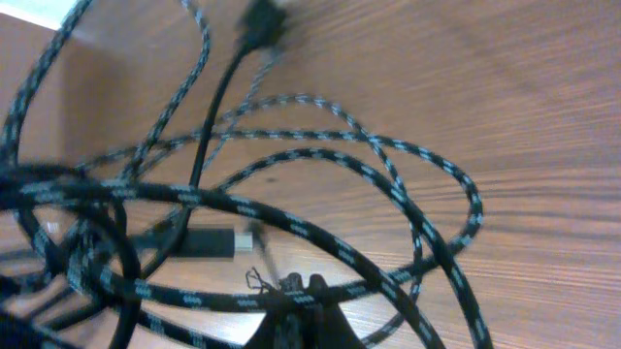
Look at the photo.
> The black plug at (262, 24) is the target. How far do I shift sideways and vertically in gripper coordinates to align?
0.047 metres to the left, then 0.077 metres up.
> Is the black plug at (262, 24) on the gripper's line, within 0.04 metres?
No.
